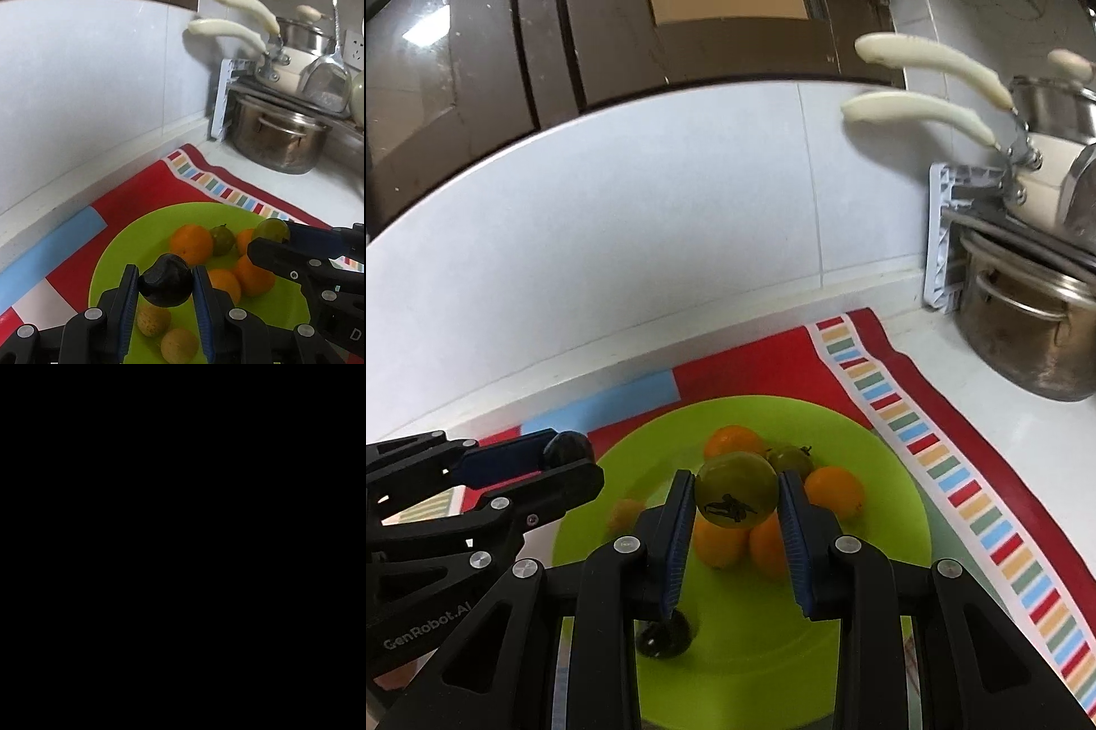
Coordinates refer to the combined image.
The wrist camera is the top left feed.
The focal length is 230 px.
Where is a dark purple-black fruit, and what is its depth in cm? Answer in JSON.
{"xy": [166, 285], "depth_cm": 10.7}
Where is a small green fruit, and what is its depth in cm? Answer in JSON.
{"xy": [223, 235], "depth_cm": 21.8}
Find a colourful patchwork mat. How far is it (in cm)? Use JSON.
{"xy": [153, 187], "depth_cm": 29.3}
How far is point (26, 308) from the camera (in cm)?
17.1
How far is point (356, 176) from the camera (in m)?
0.401
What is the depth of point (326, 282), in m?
0.084
